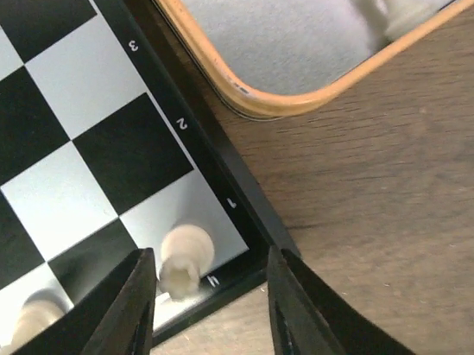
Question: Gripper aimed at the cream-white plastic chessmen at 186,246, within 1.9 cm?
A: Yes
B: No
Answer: A

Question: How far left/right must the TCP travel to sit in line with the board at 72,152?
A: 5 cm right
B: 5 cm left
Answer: B

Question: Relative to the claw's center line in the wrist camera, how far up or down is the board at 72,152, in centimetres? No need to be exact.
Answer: 2 cm up

